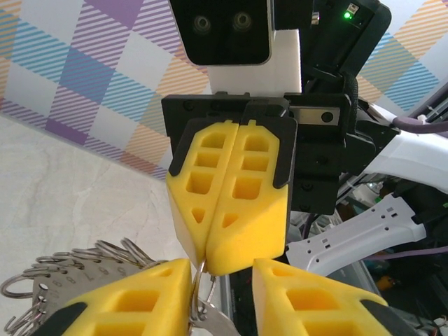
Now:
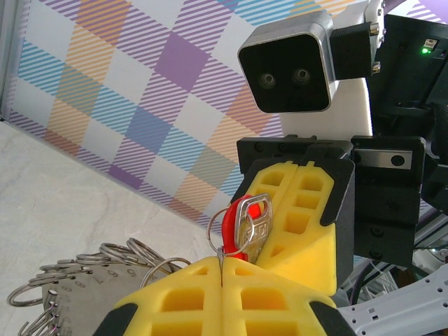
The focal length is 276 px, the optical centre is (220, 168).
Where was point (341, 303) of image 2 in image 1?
[294, 238]
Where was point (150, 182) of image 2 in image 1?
[96, 136]
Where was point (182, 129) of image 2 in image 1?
[126, 74]
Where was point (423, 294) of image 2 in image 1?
[369, 221]
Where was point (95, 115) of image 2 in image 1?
[17, 59]
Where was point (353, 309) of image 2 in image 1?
[308, 241]
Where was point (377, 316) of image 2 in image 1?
[329, 245]
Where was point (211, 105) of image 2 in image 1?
[158, 44]
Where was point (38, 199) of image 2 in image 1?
out of view
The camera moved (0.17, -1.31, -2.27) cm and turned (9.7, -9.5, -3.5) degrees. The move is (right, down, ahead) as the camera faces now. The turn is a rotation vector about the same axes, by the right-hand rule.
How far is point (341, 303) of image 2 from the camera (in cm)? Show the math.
In image 1: (294, 238)
Lens distortion: small
Corrected for the turn = (294, 238) rotated by (-9.7, 9.5, 3.5) degrees = (346, 303)
Parallax in x = 346 − 341 = 5 px, too small to triangulate
Depth by eye ≈ 69.7 cm
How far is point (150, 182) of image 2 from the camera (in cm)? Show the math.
In image 1: (96, 136)
Lens distortion: small
Corrected for the turn = (96, 136) rotated by (-9.7, 9.5, 3.5) degrees = (149, 178)
Parallax in y = 178 − 182 = -4 px, too small to triangulate
Depth by eye ≈ 70.8 cm
